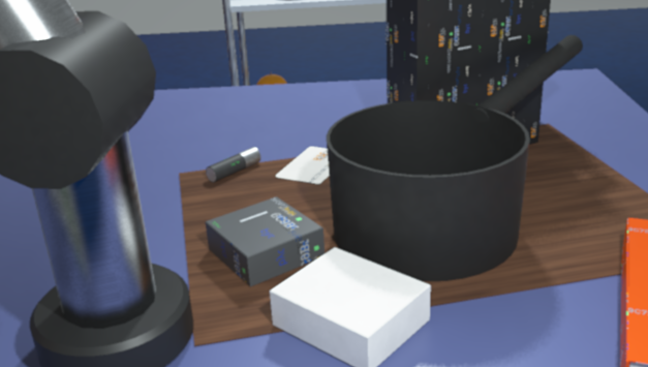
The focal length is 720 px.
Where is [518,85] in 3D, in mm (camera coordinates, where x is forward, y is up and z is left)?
(693, 94, -186)

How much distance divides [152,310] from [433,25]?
1.268ft

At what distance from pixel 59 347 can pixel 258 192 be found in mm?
306

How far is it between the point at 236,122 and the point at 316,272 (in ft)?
1.40

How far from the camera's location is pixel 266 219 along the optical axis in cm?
62.8

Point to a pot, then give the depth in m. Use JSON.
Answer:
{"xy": [439, 207], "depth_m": 0.552}

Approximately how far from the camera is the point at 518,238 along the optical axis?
2.070 ft

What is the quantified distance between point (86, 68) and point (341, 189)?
0.25 meters

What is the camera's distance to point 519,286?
0.57 metres

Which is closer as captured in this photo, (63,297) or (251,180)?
(63,297)

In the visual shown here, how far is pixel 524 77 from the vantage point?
70.2 cm

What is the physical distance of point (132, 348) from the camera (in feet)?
1.56

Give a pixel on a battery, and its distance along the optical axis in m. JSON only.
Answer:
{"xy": [233, 164], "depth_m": 0.775}

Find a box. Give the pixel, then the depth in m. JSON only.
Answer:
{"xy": [350, 308], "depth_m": 0.502}

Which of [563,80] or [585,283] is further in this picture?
[563,80]

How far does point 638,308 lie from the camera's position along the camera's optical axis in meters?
0.49

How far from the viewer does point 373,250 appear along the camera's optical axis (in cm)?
58.9

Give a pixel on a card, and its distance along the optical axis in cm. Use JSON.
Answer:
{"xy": [308, 166], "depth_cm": 79.2}

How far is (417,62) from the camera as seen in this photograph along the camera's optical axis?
70.9cm

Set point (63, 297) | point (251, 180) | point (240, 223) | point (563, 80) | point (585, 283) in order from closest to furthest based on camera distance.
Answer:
point (63, 297)
point (585, 283)
point (240, 223)
point (251, 180)
point (563, 80)

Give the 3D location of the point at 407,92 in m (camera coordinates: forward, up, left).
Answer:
(0.739, 0.093, -0.086)
